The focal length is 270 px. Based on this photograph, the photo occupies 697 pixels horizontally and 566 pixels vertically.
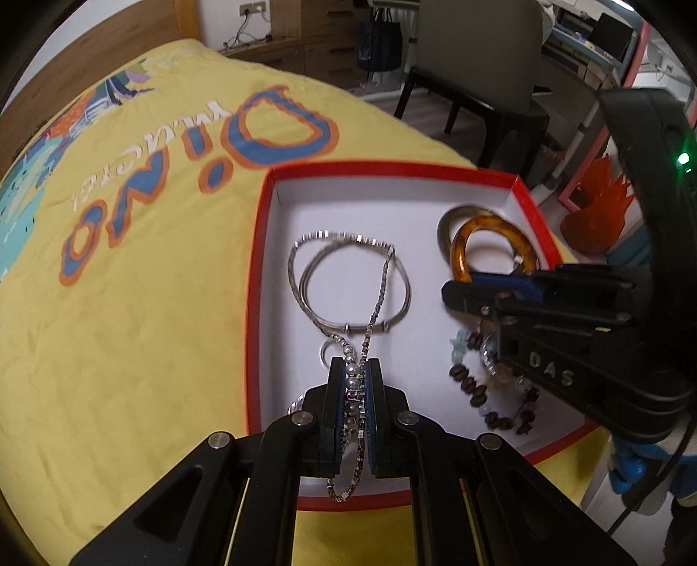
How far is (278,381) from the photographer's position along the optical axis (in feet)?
0.469

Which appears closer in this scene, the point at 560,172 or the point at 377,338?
the point at 377,338

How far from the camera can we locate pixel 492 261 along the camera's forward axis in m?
0.185

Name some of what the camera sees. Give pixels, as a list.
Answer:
- dark chair (475, 74)

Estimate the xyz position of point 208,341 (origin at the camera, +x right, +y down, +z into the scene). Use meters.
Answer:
(-0.092, 0.028, 0.150)

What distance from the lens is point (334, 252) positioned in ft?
0.597

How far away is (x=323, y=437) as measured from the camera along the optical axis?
0.241 feet

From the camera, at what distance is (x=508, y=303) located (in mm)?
106

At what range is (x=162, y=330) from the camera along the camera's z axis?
5.87 inches

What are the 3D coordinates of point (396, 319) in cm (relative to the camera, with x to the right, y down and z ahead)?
(2.6, 1.4, 16.4)

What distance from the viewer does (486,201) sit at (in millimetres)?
204

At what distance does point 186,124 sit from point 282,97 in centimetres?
14.7

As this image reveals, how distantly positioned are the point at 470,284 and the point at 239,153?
24.0 centimetres

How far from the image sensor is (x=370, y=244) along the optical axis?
186mm

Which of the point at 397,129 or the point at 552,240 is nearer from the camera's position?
the point at 552,240

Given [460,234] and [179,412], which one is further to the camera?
[460,234]

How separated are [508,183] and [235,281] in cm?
23.0

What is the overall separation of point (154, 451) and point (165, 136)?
1.259 feet
